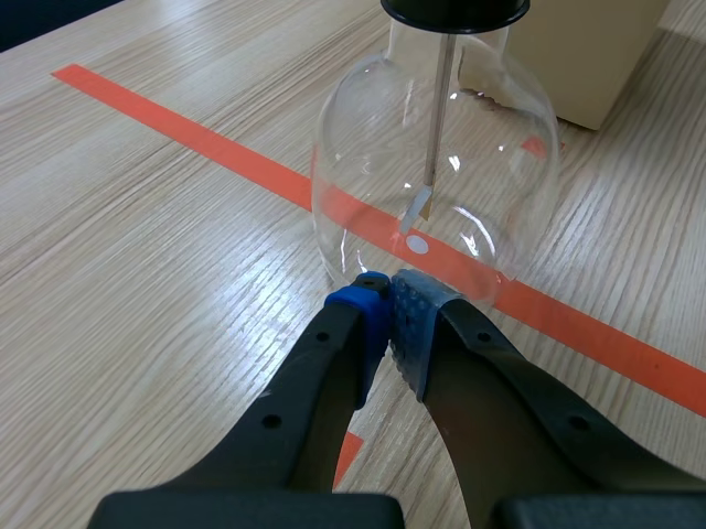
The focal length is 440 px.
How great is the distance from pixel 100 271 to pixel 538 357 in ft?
0.665

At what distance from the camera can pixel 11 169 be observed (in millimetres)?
249

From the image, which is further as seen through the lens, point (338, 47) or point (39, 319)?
point (338, 47)

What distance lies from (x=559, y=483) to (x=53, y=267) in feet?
0.751

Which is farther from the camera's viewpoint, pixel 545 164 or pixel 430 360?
pixel 545 164

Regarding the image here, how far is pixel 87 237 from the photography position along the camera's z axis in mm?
218

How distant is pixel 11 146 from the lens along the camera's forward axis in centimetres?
26.2

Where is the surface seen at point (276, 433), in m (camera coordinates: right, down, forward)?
(-0.014, 0.028, 0.074)

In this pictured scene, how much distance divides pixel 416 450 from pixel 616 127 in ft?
0.786

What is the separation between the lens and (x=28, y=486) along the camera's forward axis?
151 millimetres

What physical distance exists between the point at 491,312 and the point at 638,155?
151mm

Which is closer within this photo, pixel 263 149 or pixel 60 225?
pixel 60 225

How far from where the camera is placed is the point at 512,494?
84 mm

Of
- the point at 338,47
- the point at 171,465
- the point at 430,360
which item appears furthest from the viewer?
the point at 338,47

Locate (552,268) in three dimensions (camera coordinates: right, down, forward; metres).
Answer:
(0.093, -0.002, 0.206)

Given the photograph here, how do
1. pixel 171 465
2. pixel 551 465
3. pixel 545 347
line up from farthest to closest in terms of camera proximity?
pixel 545 347 → pixel 171 465 → pixel 551 465

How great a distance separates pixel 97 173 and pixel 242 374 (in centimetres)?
15.9

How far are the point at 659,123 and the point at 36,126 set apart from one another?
39.5cm

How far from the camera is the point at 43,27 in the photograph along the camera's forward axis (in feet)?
1.237

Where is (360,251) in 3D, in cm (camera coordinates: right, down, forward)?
(0.2, -1.0, 20.4)

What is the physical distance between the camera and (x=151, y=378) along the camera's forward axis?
0.174m

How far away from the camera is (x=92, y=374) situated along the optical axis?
175 millimetres

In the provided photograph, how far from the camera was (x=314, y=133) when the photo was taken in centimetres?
26.6
